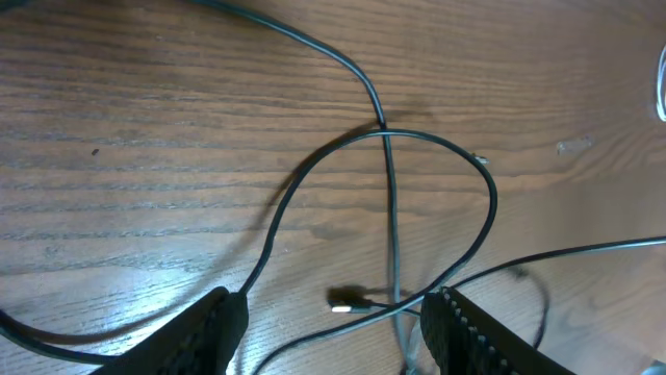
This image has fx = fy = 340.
From where this photo was taken, how far away is the spot at pixel (619, 24)?
[A] 41.0 cm [B] 89.4 cm [C] 18.8 cm [D] 194.9 cm
-> A
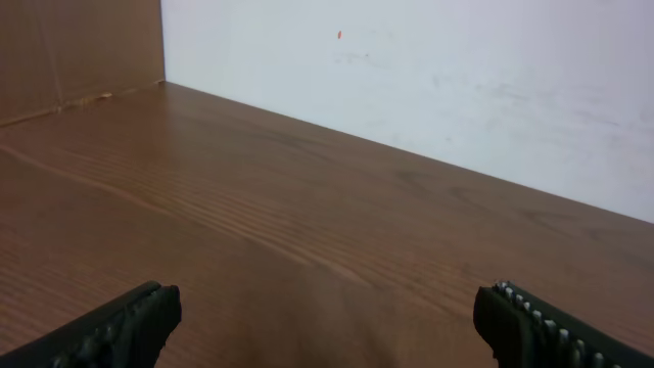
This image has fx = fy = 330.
From where this photo was taken, how far away is the spot at pixel (227, 34)?
[A] 91.6 cm [B] 60.8 cm
-> B
